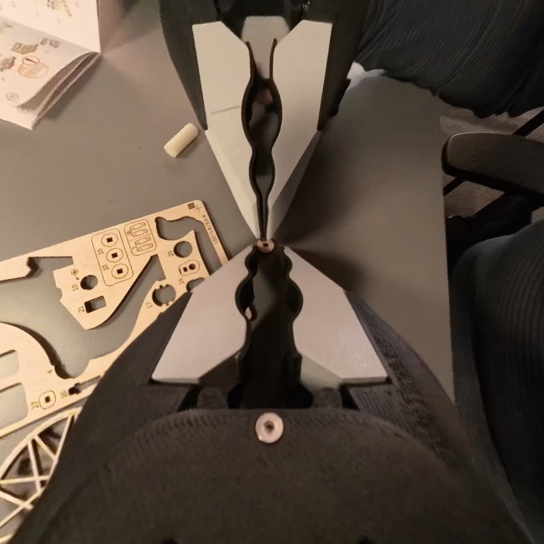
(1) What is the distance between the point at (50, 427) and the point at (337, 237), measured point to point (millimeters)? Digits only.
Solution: 197
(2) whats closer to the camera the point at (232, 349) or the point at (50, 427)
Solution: point at (232, 349)
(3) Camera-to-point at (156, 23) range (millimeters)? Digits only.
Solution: 207
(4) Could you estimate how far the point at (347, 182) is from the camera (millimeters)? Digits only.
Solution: 179
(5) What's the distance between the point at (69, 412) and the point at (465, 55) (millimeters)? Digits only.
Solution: 363
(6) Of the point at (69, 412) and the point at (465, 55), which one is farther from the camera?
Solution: point at (465, 55)
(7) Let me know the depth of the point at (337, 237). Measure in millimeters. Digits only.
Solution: 165
